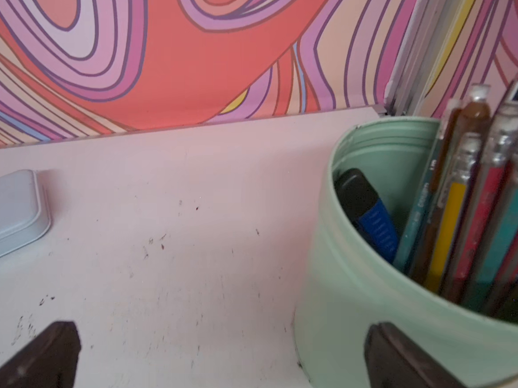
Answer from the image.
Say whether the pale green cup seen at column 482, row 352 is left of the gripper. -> No
